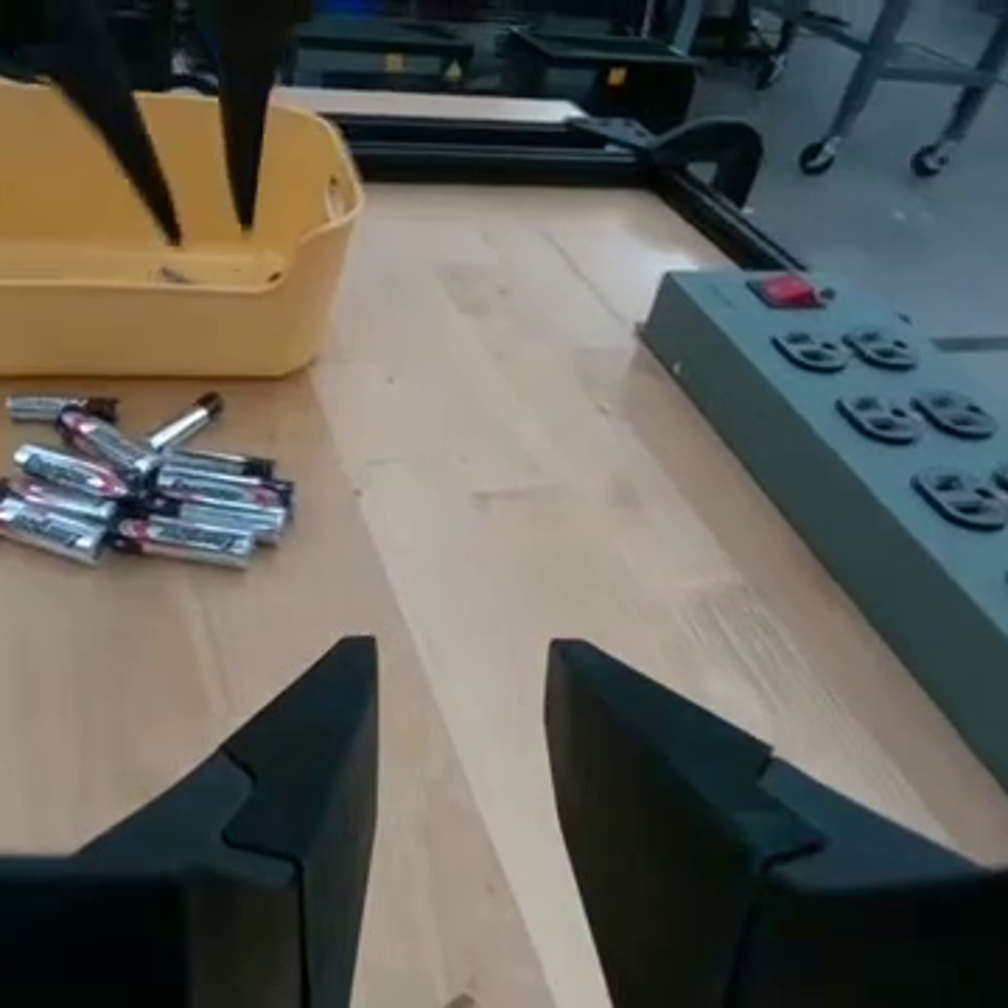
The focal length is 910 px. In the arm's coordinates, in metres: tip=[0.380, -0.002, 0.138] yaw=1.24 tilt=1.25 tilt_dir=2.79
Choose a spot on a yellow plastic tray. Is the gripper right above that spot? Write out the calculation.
Yellow plastic tray: at (4, 186)
Where the gripper would land: below the image
Gap right in the image ~ -0.189 m
Gap up in the image ~ 0.365 m
Image right, in the arm's axes = (cos(yaw), sin(yaw)) = (cos(1.24), sin(1.24)) = (0.325, 0.946)
Image up, in the arm's axes = (-sin(yaw), cos(yaw)) = (-0.946, 0.325)
Move = gap right * image right + gap up * image up = -0.189 * (0.325, 0.946) + 0.365 * (-0.946, 0.325) = (-0.407, -0.060) m
Target = tip + move = (0.380, -0.002) + (-0.407, -0.060) = (-0.027, -0.062) m
Distance to move = sqrt((-0.407)**2 + (-0.060)**2) = 0.411 m
Lined up (within 0.02 m)? 0.411 >= 0.02, so no
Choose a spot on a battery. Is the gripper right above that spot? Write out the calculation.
Battery: at (23, 522)
Where the gripper would land: below the image
Gap right in the image ~ -0.123 m
Gap up in the image ~ 0.163 m
Image right, in the arm's axes = (cos(yaw), sin(yaw)) = (cos(1.24), sin(1.24)) = (0.325, 0.946)
Image up, in the arm's axes = (-sin(yaw), cos(yaw)) = (-0.946, 0.325)
Move = gap right * image right + gap up * image up = -0.123 * (0.325, 0.946) + 0.163 * (-0.946, 0.325) = (-0.194, -0.063) m
Target = tip + move = (0.380, -0.002) + (-0.194, -0.063) = (0.186, -0.065) m
Distance to move = sqrt((-0.194)**2 + (-0.063)**2) = 0.204 m
Lined up (within 0.02 m)? 0.204 >= 0.02, so no
